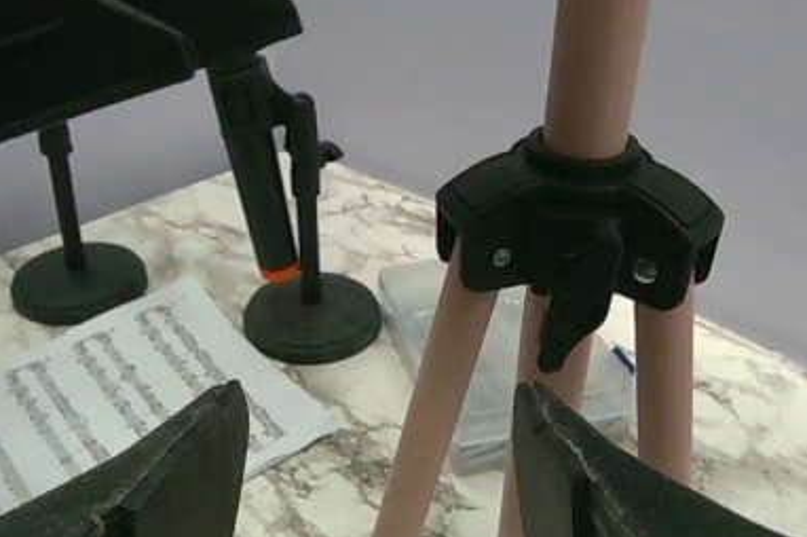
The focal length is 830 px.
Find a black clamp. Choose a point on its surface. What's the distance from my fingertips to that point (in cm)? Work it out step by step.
Where the fingertips would meet: at (375, 402), depth ≈ 14.9 cm
Black clamp: at (582, 233), depth ≈ 17.6 cm
Forward = object depth − fingertip depth = 17.6 − 14.9 = 2.7 cm
Right of the fingertips ≈ 4.3 cm
Down from the fingertips ≈ -3.2 cm
Distance = √(forward² + right² + down²) = √(2.7² + 4.3² + (-3.2)²) = 6.0 cm
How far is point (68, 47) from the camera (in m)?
0.222
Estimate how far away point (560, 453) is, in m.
0.107
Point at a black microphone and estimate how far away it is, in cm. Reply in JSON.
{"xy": [254, 106], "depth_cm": 56.6}
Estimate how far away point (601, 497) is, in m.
0.091
